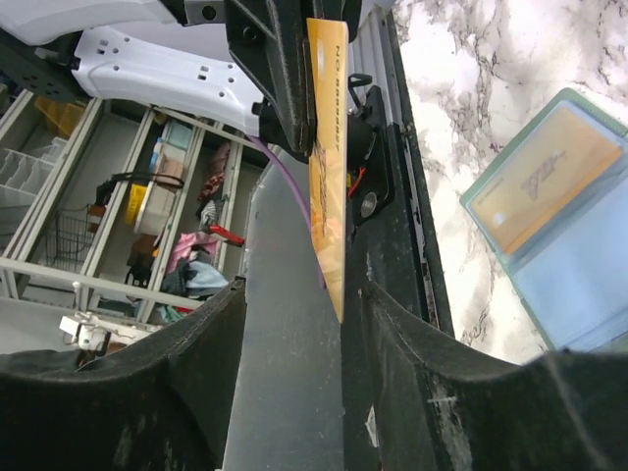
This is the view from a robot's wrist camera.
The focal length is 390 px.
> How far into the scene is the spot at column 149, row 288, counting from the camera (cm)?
~198.7 centimetres.
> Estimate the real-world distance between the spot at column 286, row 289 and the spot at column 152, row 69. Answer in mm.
~364 millimetres.
